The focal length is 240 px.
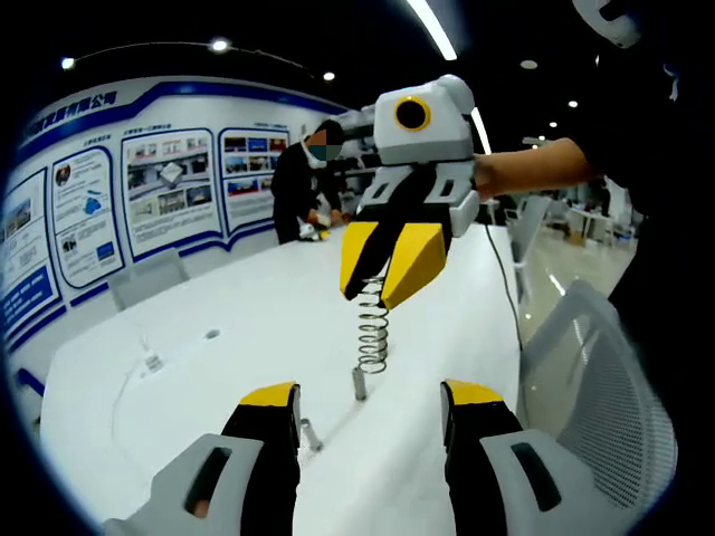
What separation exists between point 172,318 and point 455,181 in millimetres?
762

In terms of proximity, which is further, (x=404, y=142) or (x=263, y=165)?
(x=263, y=165)

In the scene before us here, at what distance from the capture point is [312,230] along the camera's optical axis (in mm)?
1303

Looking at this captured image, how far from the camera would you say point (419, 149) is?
163 mm

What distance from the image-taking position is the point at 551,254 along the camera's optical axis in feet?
9.340

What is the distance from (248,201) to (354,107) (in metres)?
2.616

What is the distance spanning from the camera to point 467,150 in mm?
150

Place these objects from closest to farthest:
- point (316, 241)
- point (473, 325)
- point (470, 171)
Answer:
point (470, 171) → point (473, 325) → point (316, 241)

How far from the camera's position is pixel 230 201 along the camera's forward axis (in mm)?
2022

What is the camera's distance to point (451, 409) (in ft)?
0.252

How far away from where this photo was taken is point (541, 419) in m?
0.215

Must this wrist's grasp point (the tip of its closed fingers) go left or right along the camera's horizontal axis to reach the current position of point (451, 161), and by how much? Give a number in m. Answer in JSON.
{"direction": "right", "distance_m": 0.065}

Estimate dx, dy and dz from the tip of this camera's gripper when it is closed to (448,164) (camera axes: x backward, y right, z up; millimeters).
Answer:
(-45, 61, 143)

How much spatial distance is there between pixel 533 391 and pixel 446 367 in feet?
0.523

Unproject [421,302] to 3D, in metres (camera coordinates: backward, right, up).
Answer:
(-0.559, 0.138, -0.068)

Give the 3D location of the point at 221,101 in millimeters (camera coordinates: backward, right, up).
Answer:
(-1579, -1443, 1743)

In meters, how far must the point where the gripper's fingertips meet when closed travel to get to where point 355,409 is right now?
0.209

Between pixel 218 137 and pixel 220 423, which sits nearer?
pixel 220 423

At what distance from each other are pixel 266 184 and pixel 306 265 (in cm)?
193.7

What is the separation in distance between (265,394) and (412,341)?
366mm

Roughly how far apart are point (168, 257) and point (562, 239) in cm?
560.7

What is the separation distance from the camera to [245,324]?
502 mm

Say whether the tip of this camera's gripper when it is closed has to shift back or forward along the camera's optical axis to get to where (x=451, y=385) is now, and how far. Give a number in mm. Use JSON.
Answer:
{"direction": "back", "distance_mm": 23}

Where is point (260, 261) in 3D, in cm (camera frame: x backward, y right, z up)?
(-100.7, -47.3, 5.4)

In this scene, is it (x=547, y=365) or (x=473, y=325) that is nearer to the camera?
(x=547, y=365)

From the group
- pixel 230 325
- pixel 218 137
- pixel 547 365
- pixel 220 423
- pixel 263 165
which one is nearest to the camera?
pixel 220 423

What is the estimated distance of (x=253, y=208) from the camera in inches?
89.22
